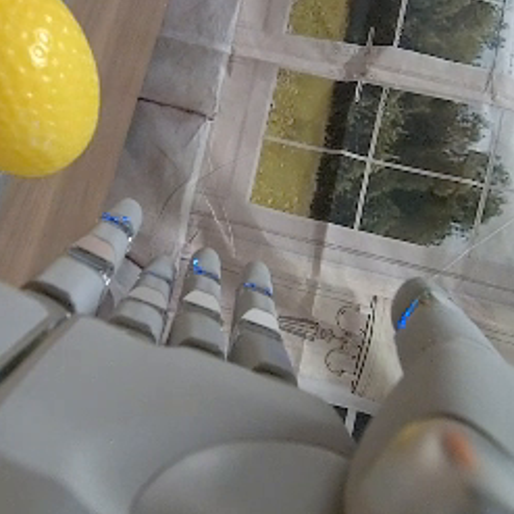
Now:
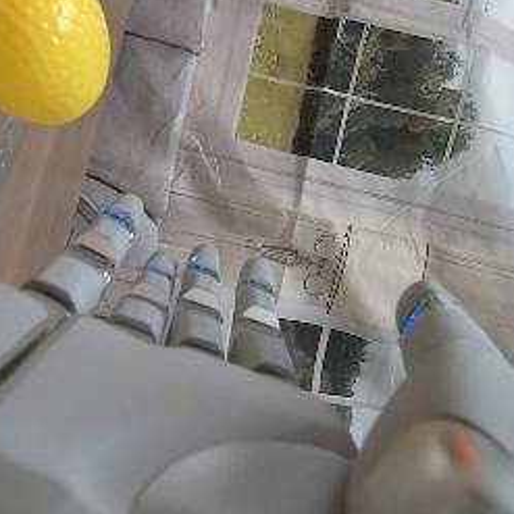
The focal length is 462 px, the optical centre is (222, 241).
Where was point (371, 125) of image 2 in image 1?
[394, 189]
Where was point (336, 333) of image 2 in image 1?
[363, 417]
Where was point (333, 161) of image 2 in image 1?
[354, 226]
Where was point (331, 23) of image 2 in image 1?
[348, 87]
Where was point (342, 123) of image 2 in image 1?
[363, 187]
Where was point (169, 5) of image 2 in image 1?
[184, 72]
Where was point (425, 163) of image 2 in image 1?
[454, 228]
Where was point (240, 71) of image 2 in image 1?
[254, 135]
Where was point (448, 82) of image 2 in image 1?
[474, 144]
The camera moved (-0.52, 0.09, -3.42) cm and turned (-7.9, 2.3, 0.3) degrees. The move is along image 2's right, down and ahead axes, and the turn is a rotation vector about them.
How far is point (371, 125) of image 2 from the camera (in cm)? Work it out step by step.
Same point in image 1: (394, 189)
Lens distortion: small, but non-square pixels can throw off triangulation
Depth: about 53.9 cm
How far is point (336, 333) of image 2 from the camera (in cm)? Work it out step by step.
Same point in image 1: (363, 417)
Lens distortion: small, but non-square pixels can throw off triangulation
Depth: about 58.2 cm
